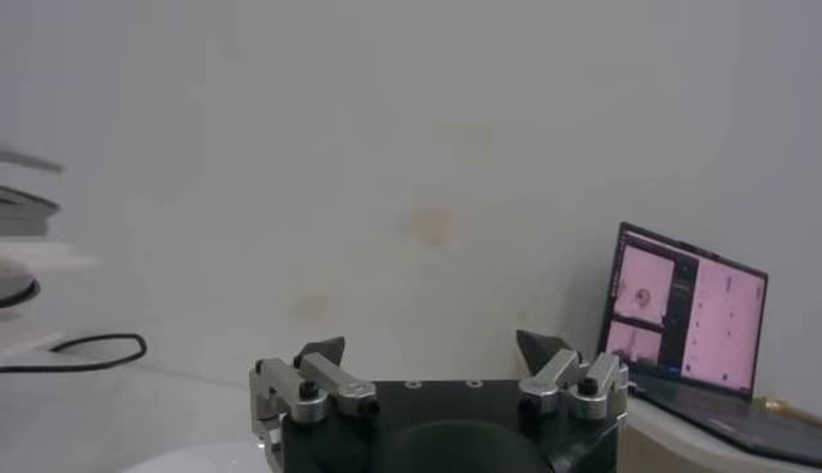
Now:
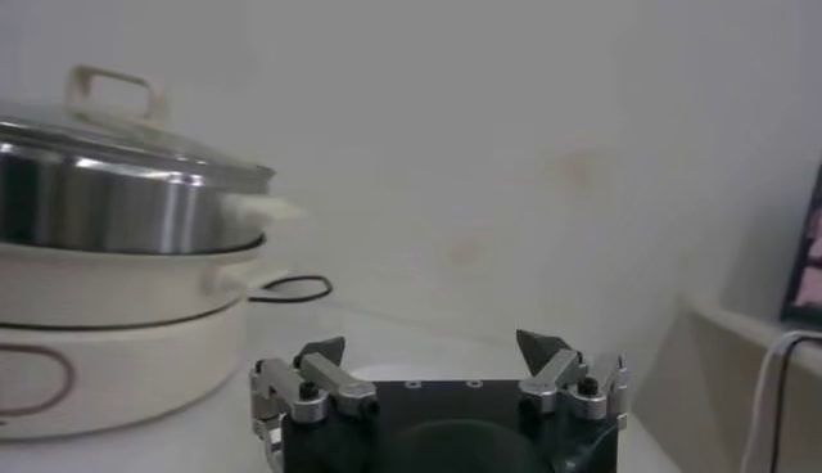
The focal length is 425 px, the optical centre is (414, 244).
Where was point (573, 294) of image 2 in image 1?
[420, 350]
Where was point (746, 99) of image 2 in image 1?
[564, 175]
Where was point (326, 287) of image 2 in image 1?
[140, 347]
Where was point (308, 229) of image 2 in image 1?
[121, 277]
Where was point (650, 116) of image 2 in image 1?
[489, 181]
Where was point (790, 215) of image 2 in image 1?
[598, 275]
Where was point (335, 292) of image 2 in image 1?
[148, 354]
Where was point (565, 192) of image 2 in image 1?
[414, 247]
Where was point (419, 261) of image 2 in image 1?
[258, 316]
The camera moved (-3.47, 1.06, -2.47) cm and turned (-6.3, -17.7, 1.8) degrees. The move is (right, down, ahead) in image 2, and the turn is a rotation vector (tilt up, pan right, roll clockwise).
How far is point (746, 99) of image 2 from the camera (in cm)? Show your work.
Same point in image 1: (564, 175)
Lens distortion: small
With the camera's turn undone = (564, 175) rotated by (6.3, 17.7, -1.8) degrees = (740, 100)
Disparity in x = 740 − 746 = -6 px, too small to triangulate
Depth ≈ 65.2 cm
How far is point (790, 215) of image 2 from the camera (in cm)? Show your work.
Same point in image 1: (598, 275)
Lens distortion: small
With the camera's turn undone = (598, 275) rotated by (6.3, 17.7, -1.8) degrees = (785, 220)
Disparity in x = 785 − 790 = -5 px, too small to triangulate
Depth ≈ 67.8 cm
